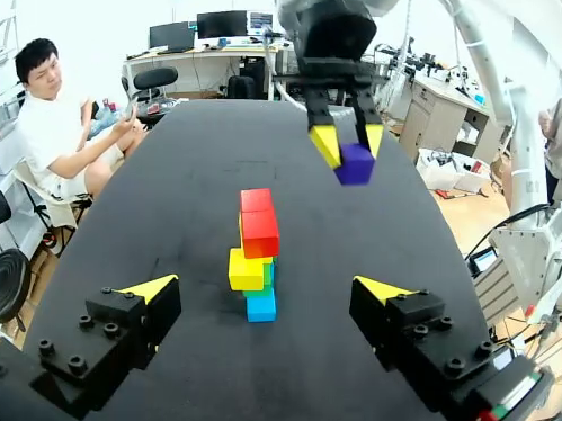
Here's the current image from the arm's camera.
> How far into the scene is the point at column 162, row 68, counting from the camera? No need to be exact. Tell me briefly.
It's about 1.3 meters away.
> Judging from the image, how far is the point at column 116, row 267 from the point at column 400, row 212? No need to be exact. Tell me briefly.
Roughly 0.5 meters.
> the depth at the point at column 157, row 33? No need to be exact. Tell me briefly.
2.1 meters.
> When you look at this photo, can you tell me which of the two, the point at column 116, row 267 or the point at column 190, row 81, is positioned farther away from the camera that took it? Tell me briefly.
That would be the point at column 190, row 81.
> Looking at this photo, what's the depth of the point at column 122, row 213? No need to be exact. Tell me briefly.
0.3 meters.
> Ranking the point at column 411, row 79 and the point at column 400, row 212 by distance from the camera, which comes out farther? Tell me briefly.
The point at column 411, row 79 is further away.
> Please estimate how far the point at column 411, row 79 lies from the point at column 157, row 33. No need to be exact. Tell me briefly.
Around 3.1 meters.
